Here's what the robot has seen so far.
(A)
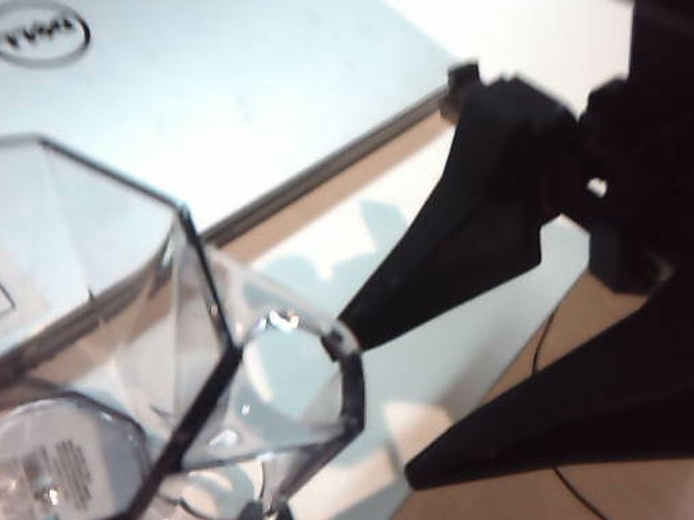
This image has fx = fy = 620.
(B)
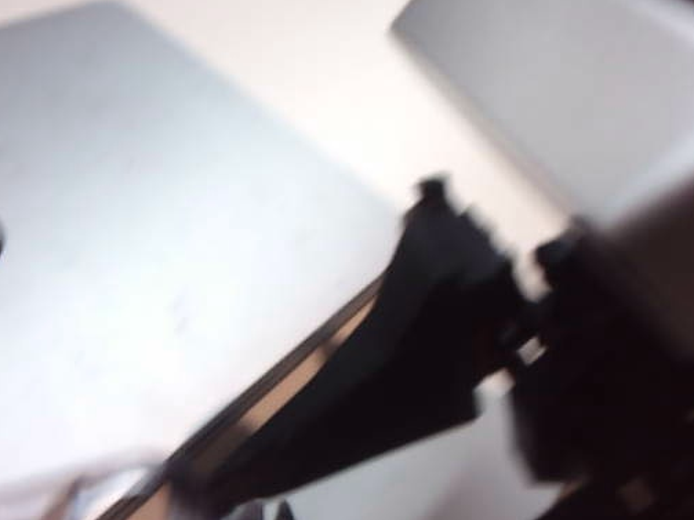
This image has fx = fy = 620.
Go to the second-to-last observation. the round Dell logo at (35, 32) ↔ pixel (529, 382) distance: 0.229 m.
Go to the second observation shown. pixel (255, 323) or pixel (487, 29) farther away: Pixel (255, 323).
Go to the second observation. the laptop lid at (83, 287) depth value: 0.222 m.
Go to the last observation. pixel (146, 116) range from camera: 0.291 m.
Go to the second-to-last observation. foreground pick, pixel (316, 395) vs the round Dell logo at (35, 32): Pixel (316, 395).
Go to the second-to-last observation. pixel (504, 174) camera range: 0.171 m.
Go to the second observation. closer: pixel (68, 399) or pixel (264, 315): Pixel (68, 399).
